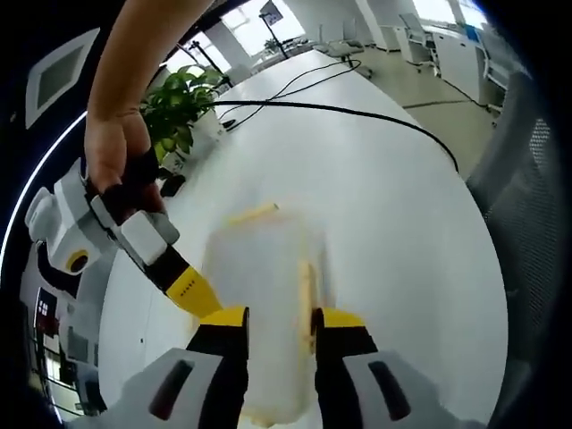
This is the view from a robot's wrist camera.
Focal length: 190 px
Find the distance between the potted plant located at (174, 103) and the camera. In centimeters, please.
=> 37.7 centimeters
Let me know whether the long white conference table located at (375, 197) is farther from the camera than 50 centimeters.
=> no
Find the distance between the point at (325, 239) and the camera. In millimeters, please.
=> 211 millimeters
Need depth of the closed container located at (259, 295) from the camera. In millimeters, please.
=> 212 millimeters
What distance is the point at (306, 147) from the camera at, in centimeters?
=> 32.1 centimeters
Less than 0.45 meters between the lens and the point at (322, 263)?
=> yes
